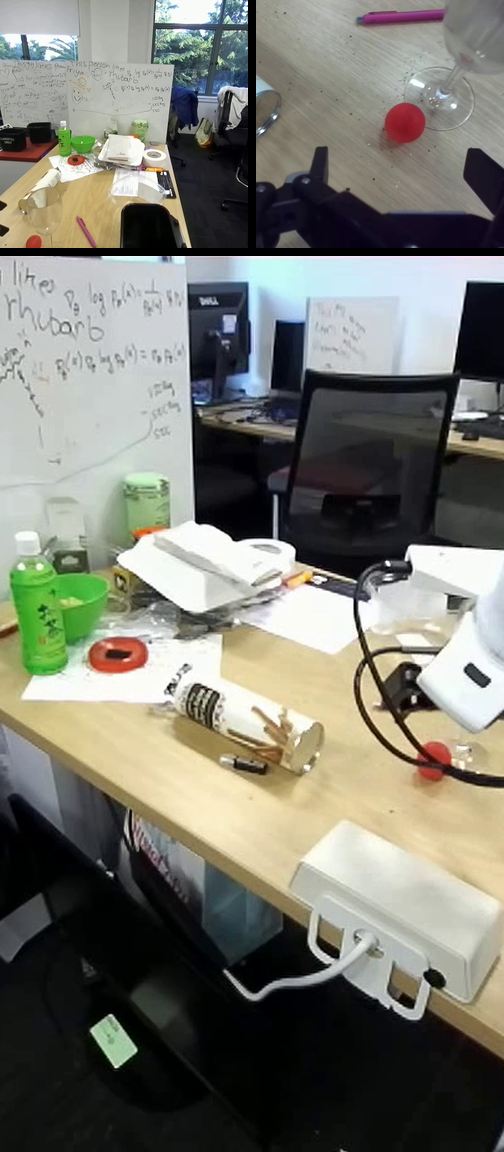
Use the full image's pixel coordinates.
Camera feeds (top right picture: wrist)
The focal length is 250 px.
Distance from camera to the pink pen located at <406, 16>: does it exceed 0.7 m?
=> no
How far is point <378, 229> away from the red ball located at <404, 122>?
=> 18.9 cm
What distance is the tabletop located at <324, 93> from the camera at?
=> 31.3 cm
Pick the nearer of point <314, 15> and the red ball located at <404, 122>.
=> the red ball located at <404, 122>
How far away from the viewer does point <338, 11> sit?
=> 34.6 cm
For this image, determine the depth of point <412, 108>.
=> 27.0 cm
